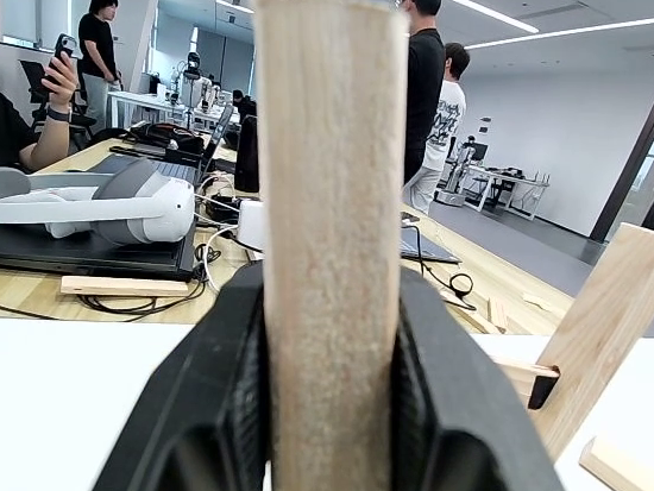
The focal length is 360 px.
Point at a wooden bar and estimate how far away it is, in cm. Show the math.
Position in the image: (329, 127)
Edges: (264, 264), (398, 264)
Span in pixels = 398 - 264 = 134 px
Actual span: about 2.4 cm
Depth = focal length * actual span / span in pixels = 360 * 2.4 / 134 = 6.4 cm
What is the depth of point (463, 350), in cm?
6.0
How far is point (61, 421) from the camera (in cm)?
26.9
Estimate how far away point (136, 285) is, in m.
0.440
